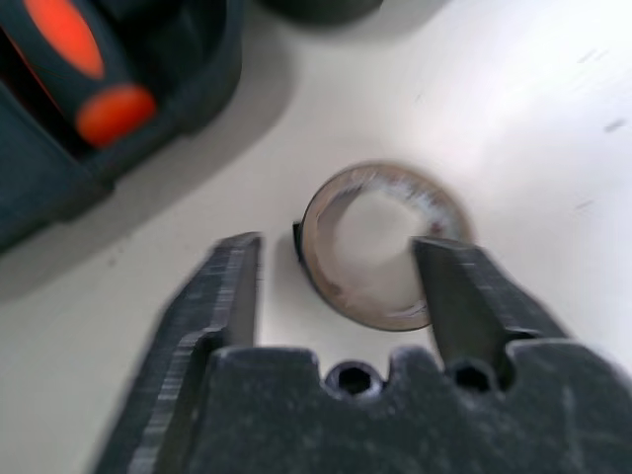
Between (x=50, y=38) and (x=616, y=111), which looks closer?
(x=50, y=38)

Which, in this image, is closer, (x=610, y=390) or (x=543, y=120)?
(x=610, y=390)

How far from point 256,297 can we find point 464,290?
0.05 meters

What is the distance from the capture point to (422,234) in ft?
0.41

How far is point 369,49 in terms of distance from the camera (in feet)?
0.45

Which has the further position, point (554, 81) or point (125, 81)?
point (554, 81)

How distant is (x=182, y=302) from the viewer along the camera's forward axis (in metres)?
0.07

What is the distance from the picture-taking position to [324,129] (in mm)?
131

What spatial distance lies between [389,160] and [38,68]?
10.4 centimetres

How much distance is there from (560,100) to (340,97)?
3.14 inches

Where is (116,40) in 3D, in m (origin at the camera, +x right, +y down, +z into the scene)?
(-0.057, -0.056, 0.110)

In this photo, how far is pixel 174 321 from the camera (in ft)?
0.21

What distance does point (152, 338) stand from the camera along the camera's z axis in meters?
0.06

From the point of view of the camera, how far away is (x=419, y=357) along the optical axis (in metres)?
0.06

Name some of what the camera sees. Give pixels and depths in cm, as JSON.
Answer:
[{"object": "black tape roll", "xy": [380, 243], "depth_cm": 12.3}]

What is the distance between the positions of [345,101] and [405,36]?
0.114 ft

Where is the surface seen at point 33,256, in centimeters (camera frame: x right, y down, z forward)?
(-8.9, 0.7, 12.1)

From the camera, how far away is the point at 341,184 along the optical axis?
12.1 cm
